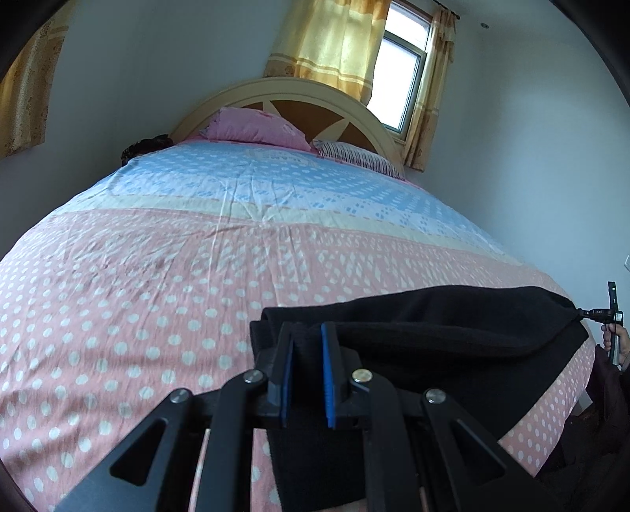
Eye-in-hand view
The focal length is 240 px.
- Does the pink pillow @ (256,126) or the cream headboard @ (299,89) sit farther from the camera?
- the cream headboard
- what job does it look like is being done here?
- folding a piece of fabric
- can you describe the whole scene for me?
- a gripper is holding a black piece of fabric on a bed with a pink and blue polka dot cover. there are pillows up by a rounded headboard, and yellowish curtains hang by the window. at the right edge, someone's hand is holding another black device near the far end of the fabric.
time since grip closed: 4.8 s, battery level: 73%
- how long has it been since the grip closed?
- it's been 4.8 s since the grip closed.
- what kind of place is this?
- it's a bedroom with pale walls and a window.
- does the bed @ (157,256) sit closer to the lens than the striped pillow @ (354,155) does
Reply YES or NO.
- YES
